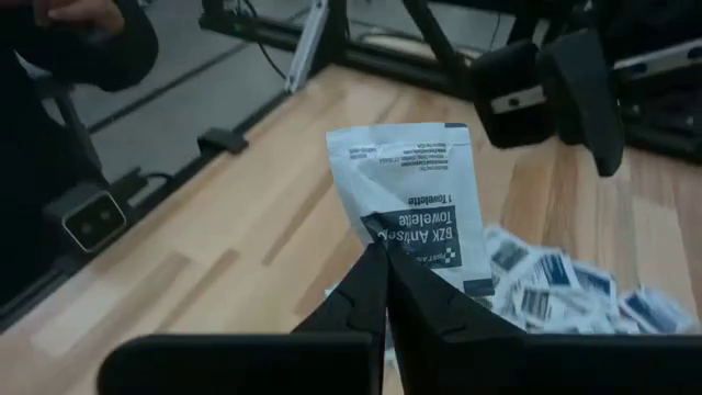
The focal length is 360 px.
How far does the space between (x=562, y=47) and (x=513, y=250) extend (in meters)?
0.219

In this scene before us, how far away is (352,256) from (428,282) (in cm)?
25.8

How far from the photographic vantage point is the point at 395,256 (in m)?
0.097

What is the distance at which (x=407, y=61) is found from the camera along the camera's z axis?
1.880 feet

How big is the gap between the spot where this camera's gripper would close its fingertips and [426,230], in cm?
1.6

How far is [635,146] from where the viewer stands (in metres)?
0.470

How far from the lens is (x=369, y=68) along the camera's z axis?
578mm

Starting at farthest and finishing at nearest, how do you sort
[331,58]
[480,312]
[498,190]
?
1. [331,58]
2. [498,190]
3. [480,312]

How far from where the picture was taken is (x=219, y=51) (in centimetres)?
226.7

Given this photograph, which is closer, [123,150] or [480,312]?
[480,312]

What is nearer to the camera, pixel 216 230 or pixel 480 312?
pixel 480 312

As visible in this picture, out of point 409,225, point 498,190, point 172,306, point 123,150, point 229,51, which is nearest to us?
point 409,225

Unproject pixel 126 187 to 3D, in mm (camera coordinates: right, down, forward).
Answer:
(-216, -11, 341)

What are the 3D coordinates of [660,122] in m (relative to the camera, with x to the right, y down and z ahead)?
(0.419, -0.103, 0.478)

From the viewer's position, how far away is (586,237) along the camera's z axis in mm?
361

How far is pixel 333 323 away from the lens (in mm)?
61

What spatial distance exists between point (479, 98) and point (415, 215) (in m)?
0.144

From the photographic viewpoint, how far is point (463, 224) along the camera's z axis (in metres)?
0.116

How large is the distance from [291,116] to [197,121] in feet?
4.704

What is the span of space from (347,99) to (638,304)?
415 millimetres

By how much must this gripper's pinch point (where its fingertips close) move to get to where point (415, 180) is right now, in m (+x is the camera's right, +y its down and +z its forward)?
(0.010, -0.024, 0.006)

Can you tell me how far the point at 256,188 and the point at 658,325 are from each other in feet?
1.287

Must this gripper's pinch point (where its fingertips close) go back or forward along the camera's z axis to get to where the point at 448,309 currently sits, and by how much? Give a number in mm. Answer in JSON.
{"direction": "back", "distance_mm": 43}

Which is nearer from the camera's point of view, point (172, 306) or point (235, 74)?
point (172, 306)

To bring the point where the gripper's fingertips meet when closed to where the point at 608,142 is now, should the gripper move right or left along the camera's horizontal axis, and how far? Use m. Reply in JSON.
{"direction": "right", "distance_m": 0.111}

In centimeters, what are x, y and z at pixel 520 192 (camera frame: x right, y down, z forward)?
(19.2, -0.7, 40.3)

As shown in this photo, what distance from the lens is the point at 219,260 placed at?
0.324 metres
